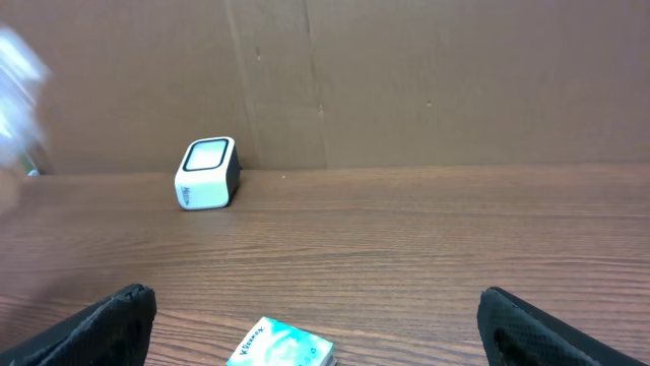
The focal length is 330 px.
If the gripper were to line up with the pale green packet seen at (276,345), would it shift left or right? left
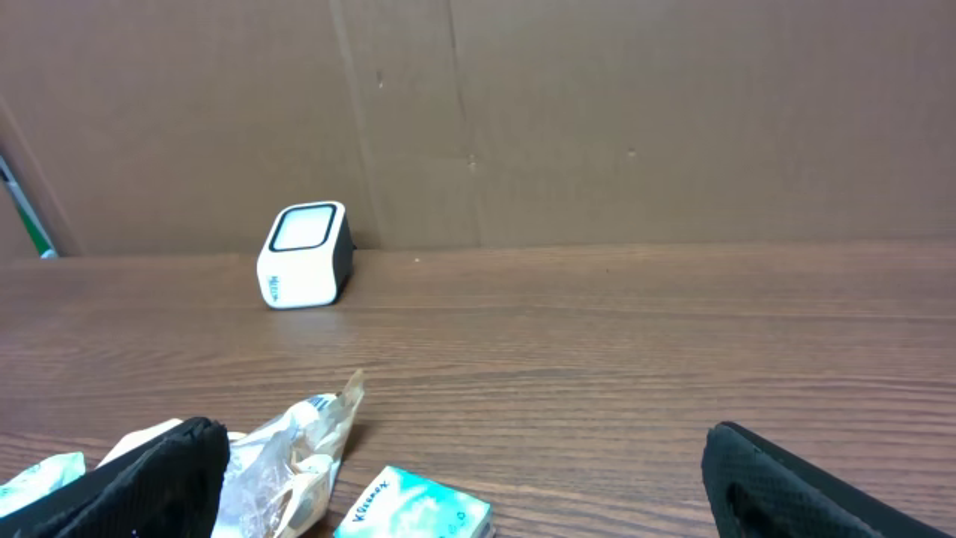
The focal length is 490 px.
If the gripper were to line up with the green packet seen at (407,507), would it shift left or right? left
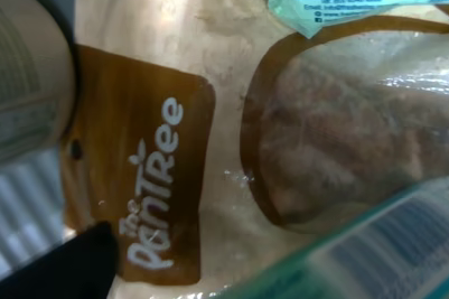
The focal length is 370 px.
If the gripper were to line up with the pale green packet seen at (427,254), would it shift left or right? right
